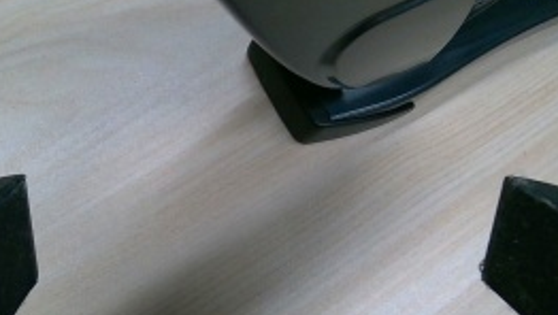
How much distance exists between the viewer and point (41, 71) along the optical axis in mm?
153

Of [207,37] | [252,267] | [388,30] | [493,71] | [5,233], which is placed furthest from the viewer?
[493,71]

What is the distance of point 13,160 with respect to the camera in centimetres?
14.0

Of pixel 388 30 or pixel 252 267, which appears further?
pixel 252 267

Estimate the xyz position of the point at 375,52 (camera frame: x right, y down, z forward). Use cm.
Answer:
(2.3, -2.5, 11.6)

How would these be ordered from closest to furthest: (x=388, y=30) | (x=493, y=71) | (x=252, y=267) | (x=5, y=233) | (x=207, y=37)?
1. (x=5, y=233)
2. (x=388, y=30)
3. (x=252, y=267)
4. (x=207, y=37)
5. (x=493, y=71)

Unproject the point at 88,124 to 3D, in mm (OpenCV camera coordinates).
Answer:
(-65, -11, 152)

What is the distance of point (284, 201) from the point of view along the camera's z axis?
163mm

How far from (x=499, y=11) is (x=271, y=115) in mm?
104

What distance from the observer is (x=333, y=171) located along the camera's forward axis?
0.172 metres

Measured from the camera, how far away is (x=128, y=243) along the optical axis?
142 millimetres

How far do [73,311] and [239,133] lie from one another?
0.267 feet

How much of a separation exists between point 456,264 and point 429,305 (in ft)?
0.064

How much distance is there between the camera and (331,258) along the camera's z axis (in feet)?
0.525

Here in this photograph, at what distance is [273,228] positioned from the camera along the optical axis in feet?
0.518

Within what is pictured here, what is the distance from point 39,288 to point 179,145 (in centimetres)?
6.4

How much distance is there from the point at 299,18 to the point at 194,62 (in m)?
0.094

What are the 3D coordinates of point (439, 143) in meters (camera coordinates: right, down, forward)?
(0.062, -0.005, 0.190)

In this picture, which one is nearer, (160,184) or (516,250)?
(516,250)

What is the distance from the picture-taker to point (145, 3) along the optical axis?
17.5 centimetres

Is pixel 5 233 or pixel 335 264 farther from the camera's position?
pixel 335 264

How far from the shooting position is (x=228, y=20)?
0.599 ft

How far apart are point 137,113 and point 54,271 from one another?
5.9cm
